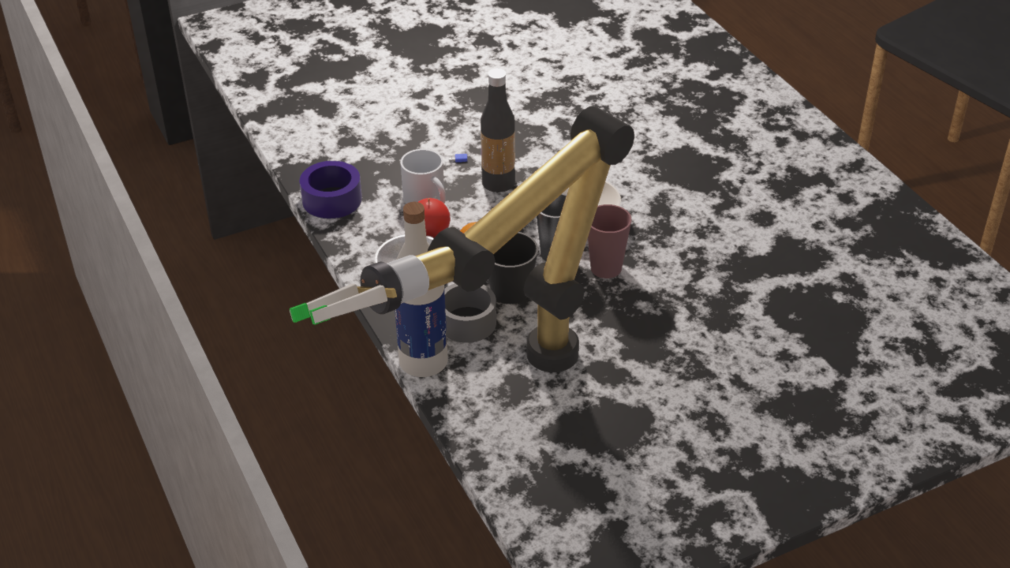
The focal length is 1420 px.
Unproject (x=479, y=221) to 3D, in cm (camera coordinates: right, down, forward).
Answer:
(-3.4, -8.4, 189.9)

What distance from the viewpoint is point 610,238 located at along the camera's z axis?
7.483ft

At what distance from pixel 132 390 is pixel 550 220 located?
0.96 m

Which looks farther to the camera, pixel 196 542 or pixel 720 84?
pixel 720 84

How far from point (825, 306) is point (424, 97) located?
2.989 ft

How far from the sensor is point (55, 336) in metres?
3.13

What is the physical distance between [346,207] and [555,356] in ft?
1.73

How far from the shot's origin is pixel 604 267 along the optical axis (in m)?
2.33

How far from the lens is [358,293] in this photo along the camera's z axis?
182.4 centimetres

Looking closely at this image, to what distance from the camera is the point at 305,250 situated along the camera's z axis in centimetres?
334.9

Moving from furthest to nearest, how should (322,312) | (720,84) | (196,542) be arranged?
(720,84), (196,542), (322,312)

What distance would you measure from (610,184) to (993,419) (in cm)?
75.0

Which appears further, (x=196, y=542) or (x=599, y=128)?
(x=196, y=542)

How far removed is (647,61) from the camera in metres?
2.85

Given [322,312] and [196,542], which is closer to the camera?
[322,312]

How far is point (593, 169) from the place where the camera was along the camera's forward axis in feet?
6.59

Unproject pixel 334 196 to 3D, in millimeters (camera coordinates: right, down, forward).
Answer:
(-293, -150, 2445)

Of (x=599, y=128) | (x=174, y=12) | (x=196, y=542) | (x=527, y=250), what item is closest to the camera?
(x=599, y=128)

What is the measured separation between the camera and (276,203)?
3399 mm

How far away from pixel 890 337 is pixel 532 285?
0.59 meters

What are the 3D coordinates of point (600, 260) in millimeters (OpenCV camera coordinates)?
(156, -38, 2323)

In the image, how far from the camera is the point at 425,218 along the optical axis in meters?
2.39

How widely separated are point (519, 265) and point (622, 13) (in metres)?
0.95
